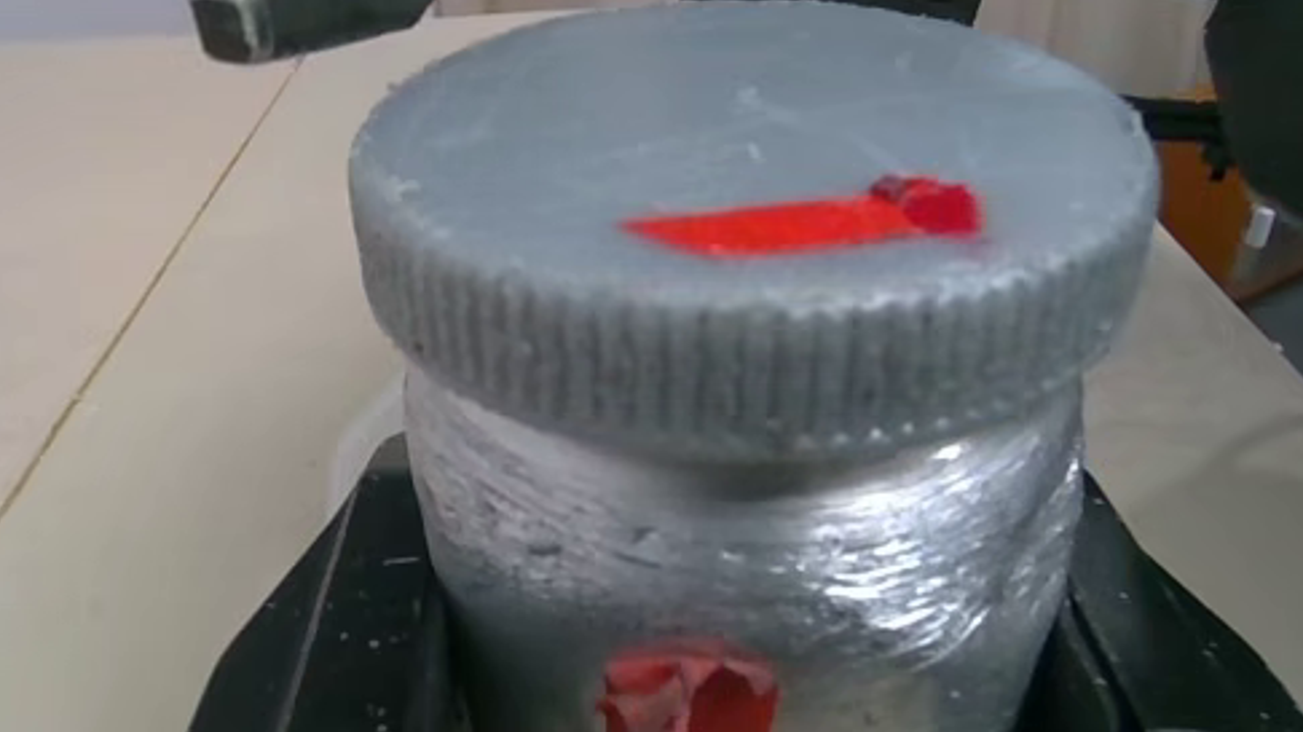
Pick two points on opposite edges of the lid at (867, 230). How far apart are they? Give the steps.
Actual size ~ 4.2 cm
Endpoints: (357, 230), (1148, 230)
Size in pixels = 1148 - 357 = 791 px
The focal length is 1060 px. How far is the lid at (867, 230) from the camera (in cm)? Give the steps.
Distance from the camera = focal length * actual size / size in pixels = 1060 * 4.2 / 791 = 5.6 cm
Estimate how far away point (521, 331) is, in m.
0.052
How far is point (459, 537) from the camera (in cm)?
6.3
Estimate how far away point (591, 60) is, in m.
0.071
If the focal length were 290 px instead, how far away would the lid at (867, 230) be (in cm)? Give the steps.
Distance from the camera = focal length * actual size / size in pixels = 290 * 4.2 / 791 = 1.5 cm
